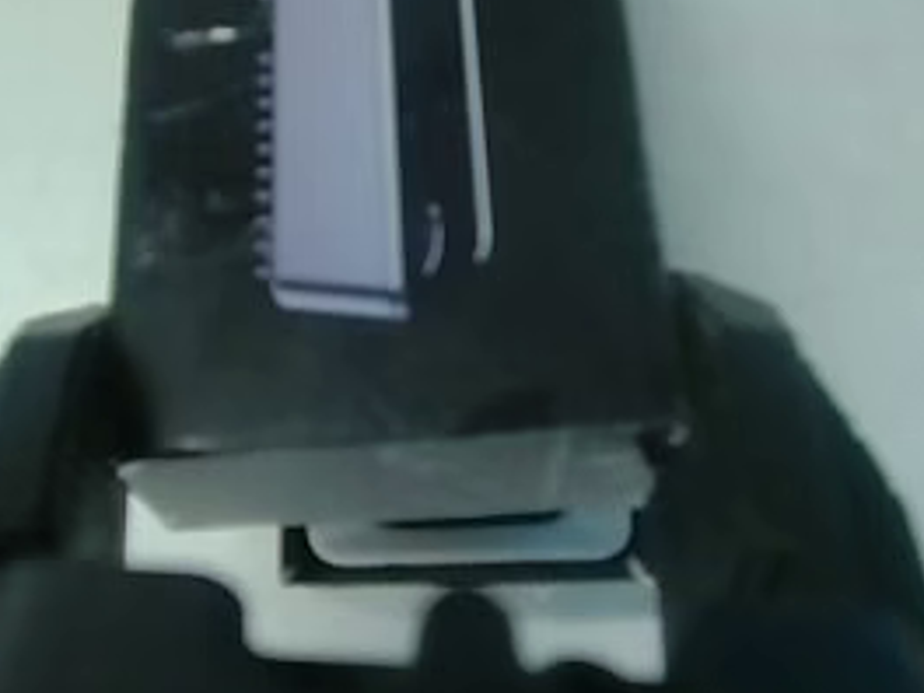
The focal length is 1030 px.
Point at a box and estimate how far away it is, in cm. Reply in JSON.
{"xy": [393, 313], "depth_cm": 10.2}
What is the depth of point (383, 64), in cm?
11.2
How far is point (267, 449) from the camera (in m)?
0.099
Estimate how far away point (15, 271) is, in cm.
17.0
